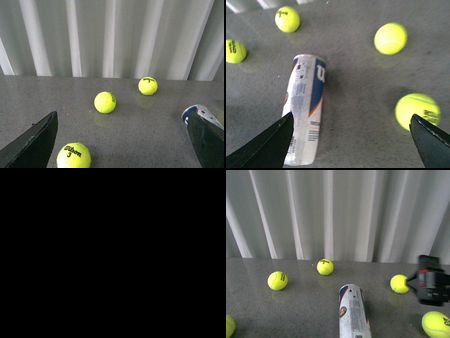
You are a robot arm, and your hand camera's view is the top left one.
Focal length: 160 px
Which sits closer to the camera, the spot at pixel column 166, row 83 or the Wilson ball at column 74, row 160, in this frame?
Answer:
Wilson ball at column 74, row 160
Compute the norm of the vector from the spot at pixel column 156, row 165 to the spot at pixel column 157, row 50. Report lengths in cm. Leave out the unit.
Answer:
44.6
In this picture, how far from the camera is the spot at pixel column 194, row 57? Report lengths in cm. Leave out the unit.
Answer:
69.3
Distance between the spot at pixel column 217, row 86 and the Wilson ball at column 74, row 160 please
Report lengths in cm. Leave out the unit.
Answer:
69.2
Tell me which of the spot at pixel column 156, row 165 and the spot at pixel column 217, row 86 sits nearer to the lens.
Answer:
spot at pixel column 156, row 165
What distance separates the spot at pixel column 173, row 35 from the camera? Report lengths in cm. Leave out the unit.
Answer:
63.4
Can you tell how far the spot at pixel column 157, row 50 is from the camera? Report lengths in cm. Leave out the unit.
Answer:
65.9
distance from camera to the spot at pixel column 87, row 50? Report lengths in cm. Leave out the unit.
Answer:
65.2
